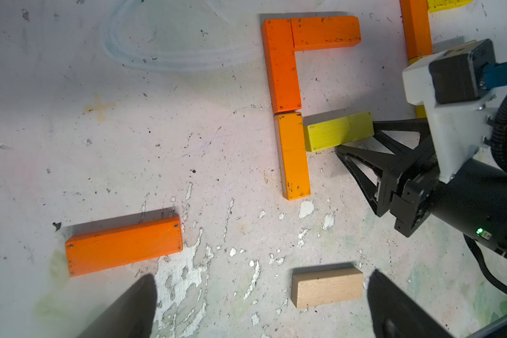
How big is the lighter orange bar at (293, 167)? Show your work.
Real span ≈ 8.6 cm
Edge pixels: (287, 113), (297, 198)
Span in pixels = √((297 - 287)² + (198 - 113)²) = 86 px
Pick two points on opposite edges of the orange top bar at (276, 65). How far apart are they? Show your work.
Real span ≈ 3.1 cm
Edge pixels: (266, 67), (295, 63)
Span in pixels = √((295 - 266)² + (67 - 63)²) = 29 px
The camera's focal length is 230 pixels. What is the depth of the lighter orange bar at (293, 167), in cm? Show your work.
Depth = focal length · real span / span in pixels = 230 · 8.6 / 86 = 23.0 cm
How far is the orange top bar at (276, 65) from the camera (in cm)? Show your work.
Depth = focal length · real span / span in pixels = 230 · 3.1 / 29 = 24.6 cm
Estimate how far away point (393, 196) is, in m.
0.213
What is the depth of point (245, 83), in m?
0.245
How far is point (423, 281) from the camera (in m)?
0.334
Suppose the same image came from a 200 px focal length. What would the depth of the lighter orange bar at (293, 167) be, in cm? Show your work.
Depth = focal length · real span / span in pixels = 200 · 8.6 / 86 = 20.0 cm
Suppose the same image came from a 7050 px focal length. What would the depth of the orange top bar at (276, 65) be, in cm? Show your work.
Depth = focal length · real span / span in pixels = 7050 · 3.1 / 29 = 753.6 cm
